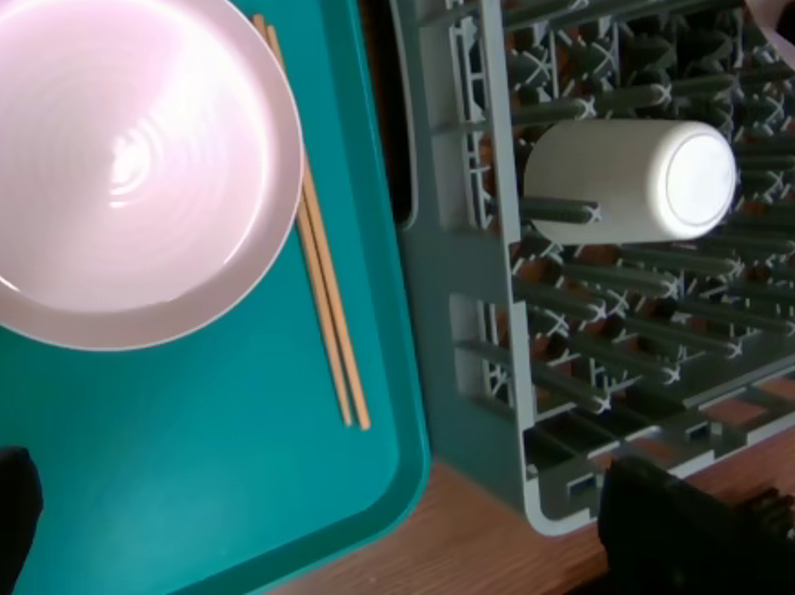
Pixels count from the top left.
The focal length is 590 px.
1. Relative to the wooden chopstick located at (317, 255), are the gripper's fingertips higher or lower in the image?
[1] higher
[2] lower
2
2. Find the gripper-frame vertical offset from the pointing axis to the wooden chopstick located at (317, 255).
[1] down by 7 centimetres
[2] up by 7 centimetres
1
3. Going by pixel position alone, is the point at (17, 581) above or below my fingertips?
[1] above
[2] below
2
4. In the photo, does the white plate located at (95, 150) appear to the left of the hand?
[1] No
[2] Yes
2
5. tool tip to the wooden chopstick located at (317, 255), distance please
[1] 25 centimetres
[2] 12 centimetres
1
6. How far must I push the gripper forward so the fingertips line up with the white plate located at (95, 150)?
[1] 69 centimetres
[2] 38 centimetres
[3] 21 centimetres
3
